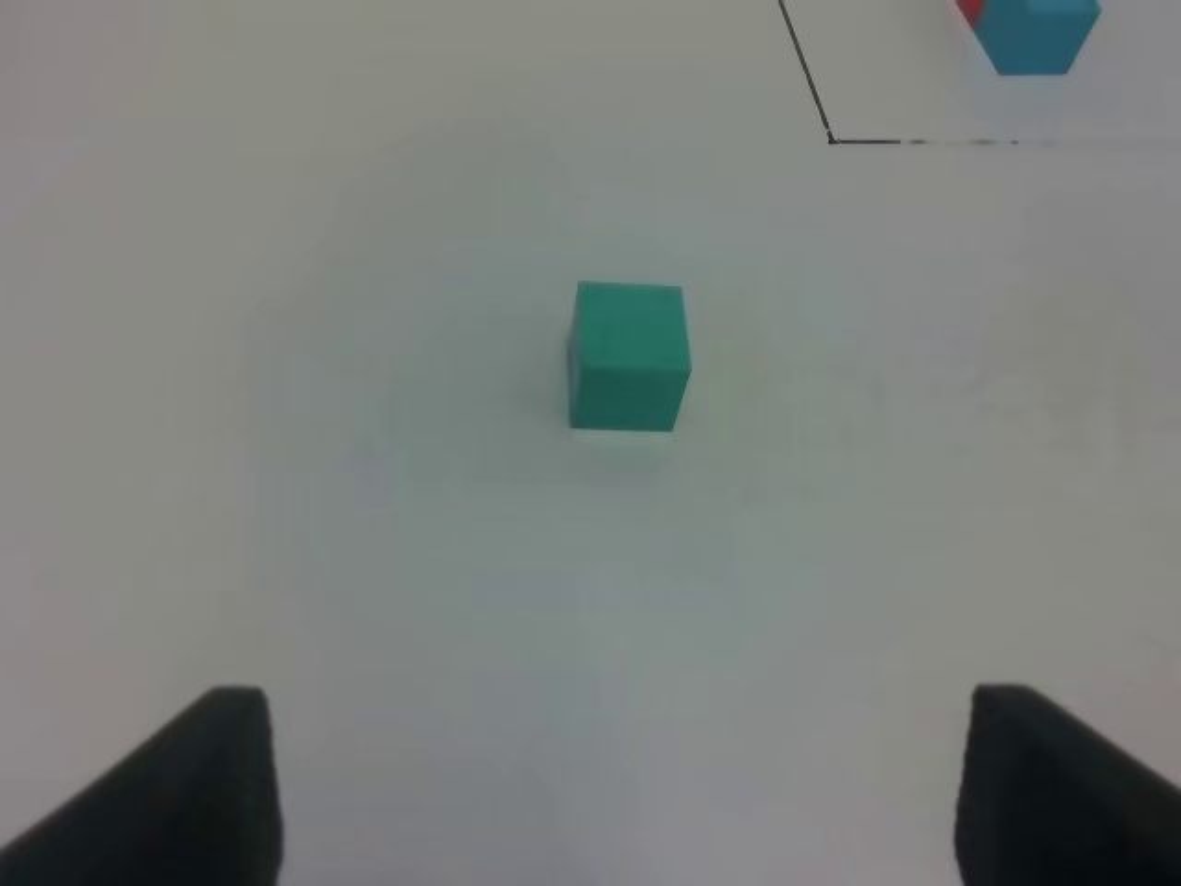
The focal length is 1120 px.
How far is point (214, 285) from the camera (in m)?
0.449
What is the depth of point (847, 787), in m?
0.359
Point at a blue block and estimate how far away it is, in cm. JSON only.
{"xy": [1026, 35], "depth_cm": 57.2}
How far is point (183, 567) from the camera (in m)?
0.377
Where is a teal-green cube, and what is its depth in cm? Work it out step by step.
Pixel: (630, 360)
Edges: (627, 428), (632, 284)
Span in the image = √((632 − 627)² + (428 − 284)²) = 144 px
True span ≈ 5.4 cm
Distance = focal length × true span / span in the image = 1120 × 5.4 / 144 = 42.0 cm
